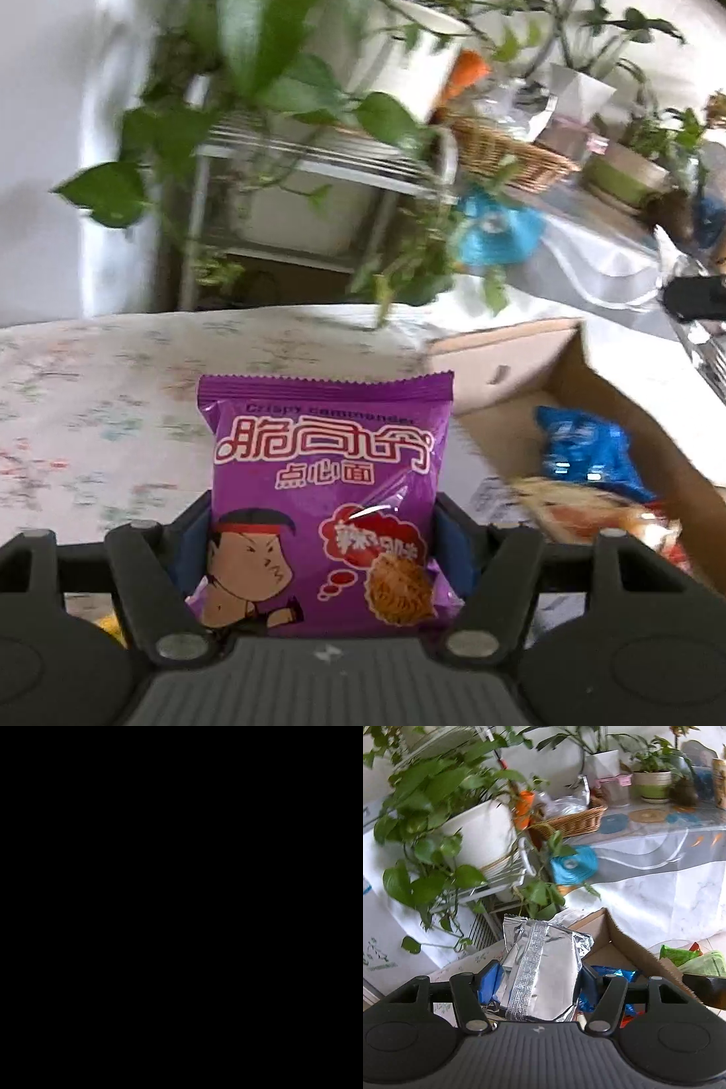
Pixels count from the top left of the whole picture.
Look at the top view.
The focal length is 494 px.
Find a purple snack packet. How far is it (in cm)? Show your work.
Location: (327, 503)
Edges: (210, 504), (433, 506)
Apparent size = √((433 - 210)² + (506 - 504)²) = 223 px
Actual size ≈ 6.1 cm
Distance from the camera = focal length × actual size / apparent size = 494 × 6.1 / 223 = 13.5 cm
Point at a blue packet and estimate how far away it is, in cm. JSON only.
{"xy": [585, 457], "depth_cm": 30.9}
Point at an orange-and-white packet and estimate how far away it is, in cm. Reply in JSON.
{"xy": [585, 510], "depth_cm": 24.4}
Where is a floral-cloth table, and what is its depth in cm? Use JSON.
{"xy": [2, 417], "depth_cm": 29.1}
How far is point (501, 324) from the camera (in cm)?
58.0
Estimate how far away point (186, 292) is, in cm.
65.6
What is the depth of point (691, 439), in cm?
74.2
